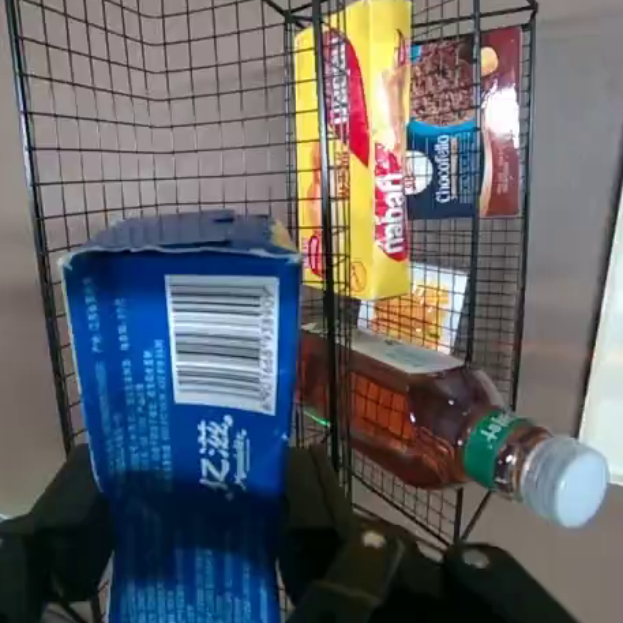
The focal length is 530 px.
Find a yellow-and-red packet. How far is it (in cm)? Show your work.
Location: (364, 40)
Endpoints: (351, 295), (353, 4)
Size in the image = √((353 - 351)² + (295 - 4)²) = 291 px
Physical size ≈ 19.4 cm
Distance from the camera = focal length · physical size / size in the image = 530 · 19.4 / 291 = 35.3 cm
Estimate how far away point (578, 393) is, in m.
0.525
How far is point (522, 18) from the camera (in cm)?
47.8
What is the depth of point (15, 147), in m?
0.762
